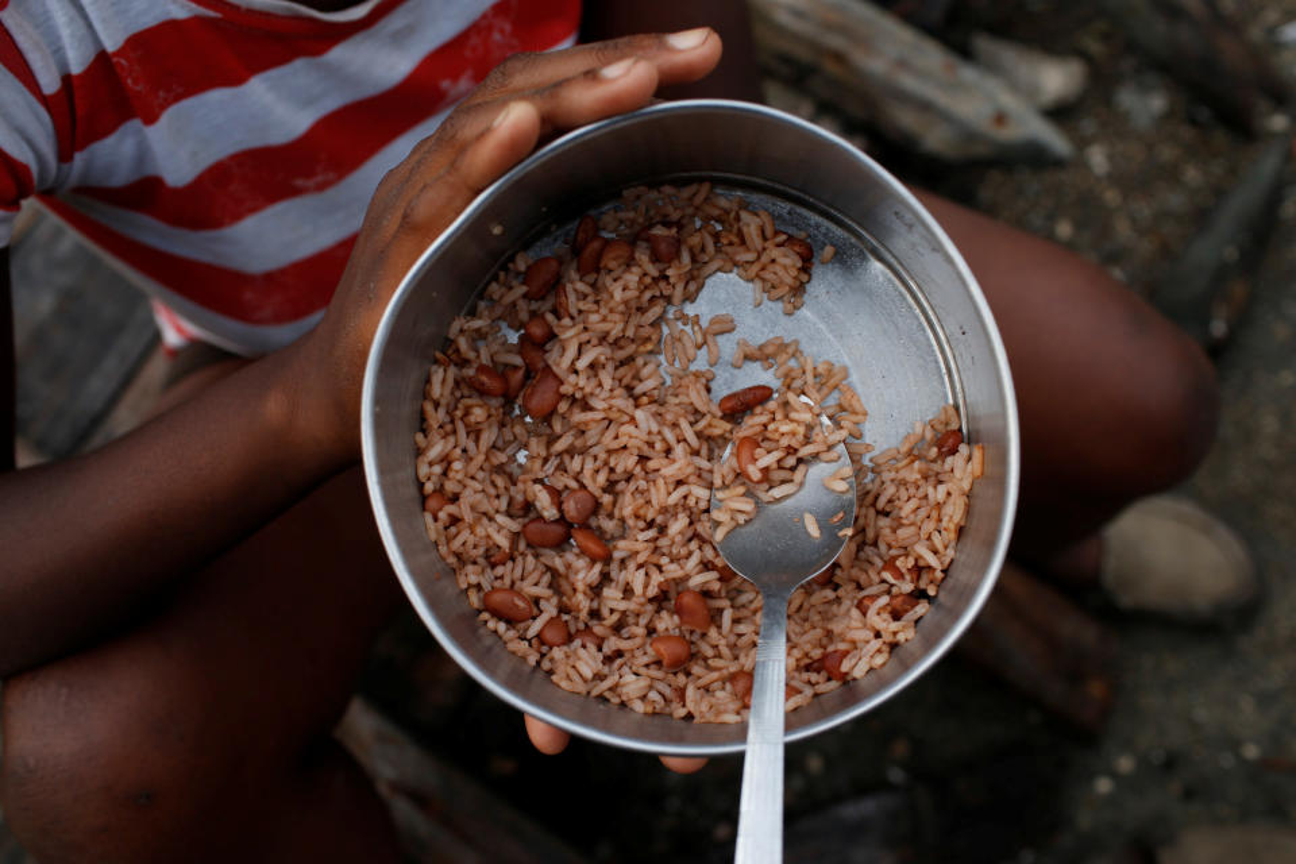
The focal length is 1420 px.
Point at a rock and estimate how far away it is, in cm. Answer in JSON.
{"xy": [1032, 70], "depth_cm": 71.3}
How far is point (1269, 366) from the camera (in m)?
0.695
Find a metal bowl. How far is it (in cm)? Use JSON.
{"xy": [843, 321], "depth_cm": 42.5}
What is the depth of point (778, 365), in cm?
41.9
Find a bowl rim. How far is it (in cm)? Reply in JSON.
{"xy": [485, 201], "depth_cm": 36.5}
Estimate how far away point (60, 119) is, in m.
0.397
